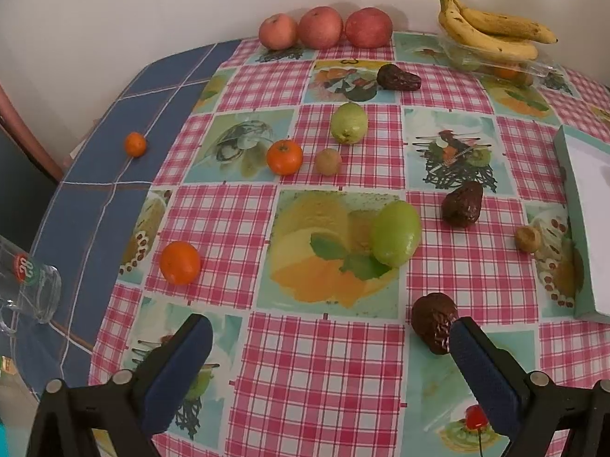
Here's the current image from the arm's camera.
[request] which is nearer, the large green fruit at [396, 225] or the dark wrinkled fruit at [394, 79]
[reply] large green fruit
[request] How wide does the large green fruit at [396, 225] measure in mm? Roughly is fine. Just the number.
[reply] 39
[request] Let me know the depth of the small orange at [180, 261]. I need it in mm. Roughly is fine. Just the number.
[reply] 219
